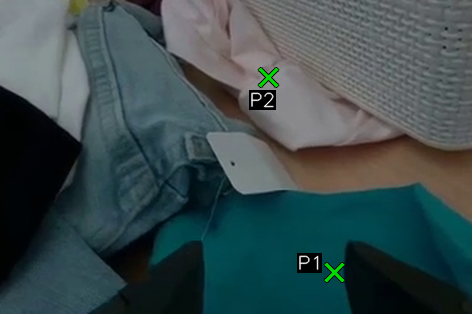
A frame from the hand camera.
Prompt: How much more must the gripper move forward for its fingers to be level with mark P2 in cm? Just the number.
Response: 13.7

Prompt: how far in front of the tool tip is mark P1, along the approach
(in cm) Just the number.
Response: 5.1

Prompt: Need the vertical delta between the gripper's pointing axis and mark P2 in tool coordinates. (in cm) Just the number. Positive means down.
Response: -3.3

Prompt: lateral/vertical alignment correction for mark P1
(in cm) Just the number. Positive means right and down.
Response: +3.1, +3.7

